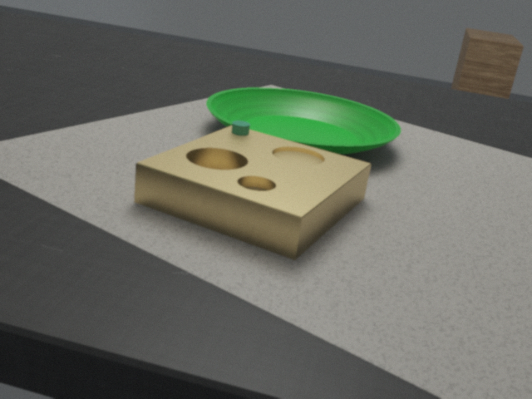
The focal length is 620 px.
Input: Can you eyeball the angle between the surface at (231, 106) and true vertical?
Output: ~60°
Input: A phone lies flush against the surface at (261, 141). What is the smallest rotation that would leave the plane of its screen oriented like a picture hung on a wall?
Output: ~90°
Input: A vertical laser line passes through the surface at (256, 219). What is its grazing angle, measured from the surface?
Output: ~0°
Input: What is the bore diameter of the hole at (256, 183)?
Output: ~0.8 inches
